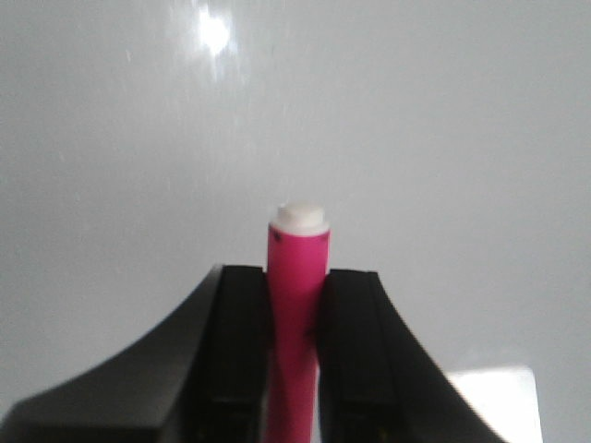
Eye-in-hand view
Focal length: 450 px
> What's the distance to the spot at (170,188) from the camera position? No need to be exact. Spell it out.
Twenty-two centimetres.
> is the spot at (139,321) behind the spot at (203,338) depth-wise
Yep.
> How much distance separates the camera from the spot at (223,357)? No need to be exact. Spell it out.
Eight centimetres.
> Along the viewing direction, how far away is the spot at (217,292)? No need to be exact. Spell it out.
Ten centimetres.
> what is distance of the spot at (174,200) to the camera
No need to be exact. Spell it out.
Twenty-two centimetres.
